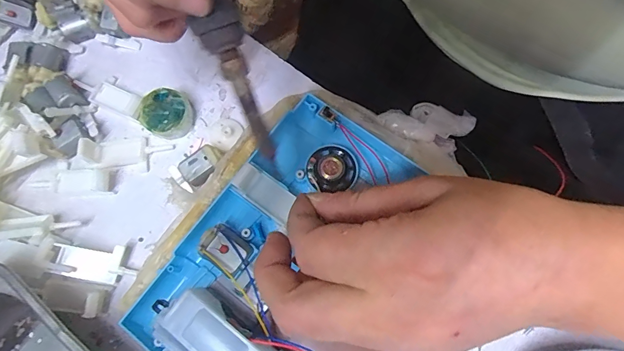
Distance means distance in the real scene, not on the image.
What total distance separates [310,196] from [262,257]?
0.121ft

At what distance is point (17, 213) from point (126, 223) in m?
0.07

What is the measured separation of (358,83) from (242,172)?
187 millimetres

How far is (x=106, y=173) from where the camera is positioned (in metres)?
0.26

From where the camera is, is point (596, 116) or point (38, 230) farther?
point (596, 116)

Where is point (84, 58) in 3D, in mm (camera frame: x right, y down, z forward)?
(-173, -89, 286)

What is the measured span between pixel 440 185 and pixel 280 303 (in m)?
0.08

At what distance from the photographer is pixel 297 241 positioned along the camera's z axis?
0.518 feet

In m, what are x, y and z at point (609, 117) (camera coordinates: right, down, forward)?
(0.244, -0.048, 0.309)

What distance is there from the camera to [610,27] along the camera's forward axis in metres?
0.18

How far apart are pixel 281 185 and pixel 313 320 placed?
8.5 cm

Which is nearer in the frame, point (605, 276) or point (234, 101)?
point (605, 276)

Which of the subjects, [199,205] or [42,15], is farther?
[42,15]

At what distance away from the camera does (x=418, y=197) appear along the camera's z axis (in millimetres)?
161

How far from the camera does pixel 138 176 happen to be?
261mm

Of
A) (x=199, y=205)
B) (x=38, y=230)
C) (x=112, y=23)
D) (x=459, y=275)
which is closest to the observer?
(x=459, y=275)

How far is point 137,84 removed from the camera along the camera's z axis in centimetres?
28.0

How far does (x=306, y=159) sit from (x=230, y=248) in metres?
0.07

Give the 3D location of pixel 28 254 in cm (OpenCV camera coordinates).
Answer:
(-17.2, 4.8, 22.9)

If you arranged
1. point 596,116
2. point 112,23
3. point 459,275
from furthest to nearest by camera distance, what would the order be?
point 596,116, point 112,23, point 459,275

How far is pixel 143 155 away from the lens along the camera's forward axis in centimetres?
26.1

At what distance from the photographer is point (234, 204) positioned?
217mm

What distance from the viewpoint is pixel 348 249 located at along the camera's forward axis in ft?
0.46
